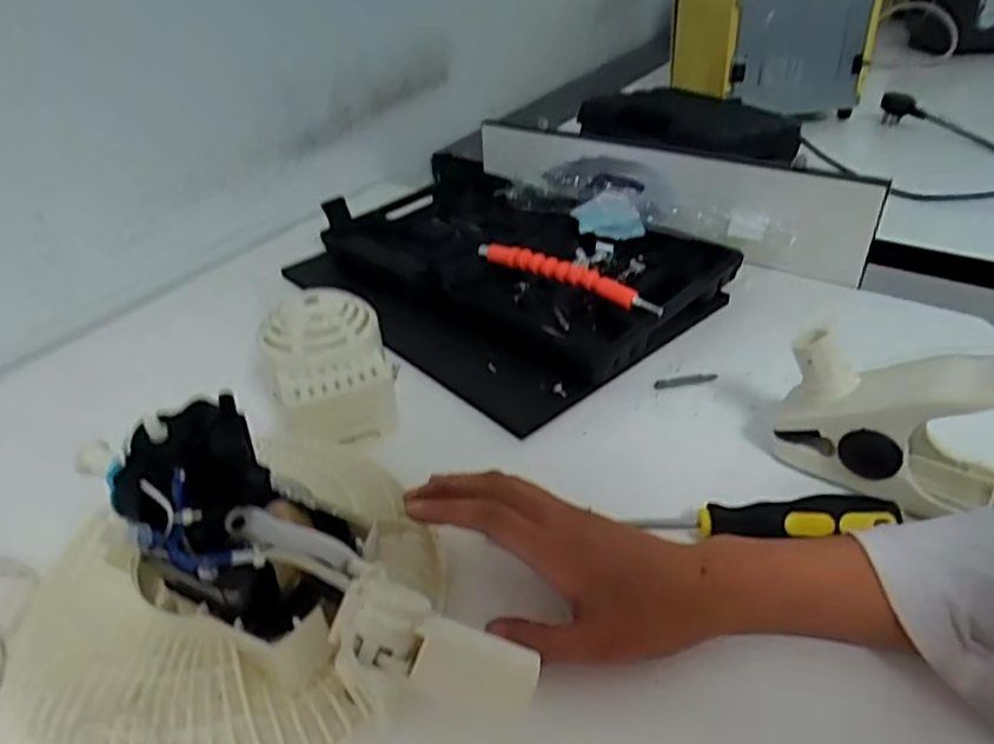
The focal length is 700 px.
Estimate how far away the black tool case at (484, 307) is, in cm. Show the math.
Endpoints: (322, 203), (687, 328)
Physical size ~ 35.4 cm
Size in pixels = sqrt((687 - 322)**2 + (328 - 203)**2) = 386 px
Distance = focal length * physical size / size in pixels = 700 * 35.4 / 386 = 64.2 cm
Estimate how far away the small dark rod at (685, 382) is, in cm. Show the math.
Endpoints: (653, 385), (718, 376)
Physical size ~ 4.9 cm
Size in pixels = sqrt((718 - 653)**2 + (385 - 376)**2) = 66 px
Distance = focal length * physical size / size in pixels = 700 * 4.9 / 66 = 52.0 cm
